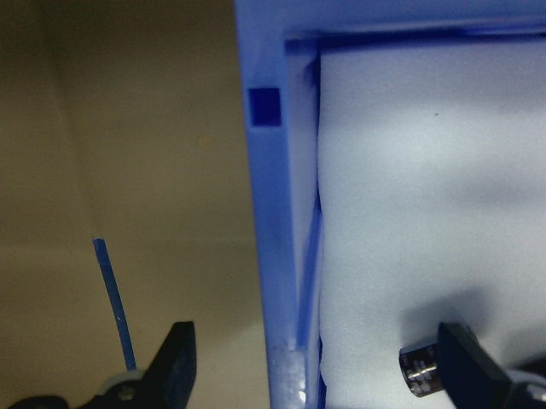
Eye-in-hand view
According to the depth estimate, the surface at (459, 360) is 12.2 cm from the camera.
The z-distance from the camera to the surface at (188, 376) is 13.5 cm.
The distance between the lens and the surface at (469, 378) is 11.5 cm.
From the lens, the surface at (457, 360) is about 12.4 cm away.
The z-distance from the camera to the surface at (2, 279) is 31.0 cm.
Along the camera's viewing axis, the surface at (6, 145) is 26.7 cm out.
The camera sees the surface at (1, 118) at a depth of 26.0 cm.
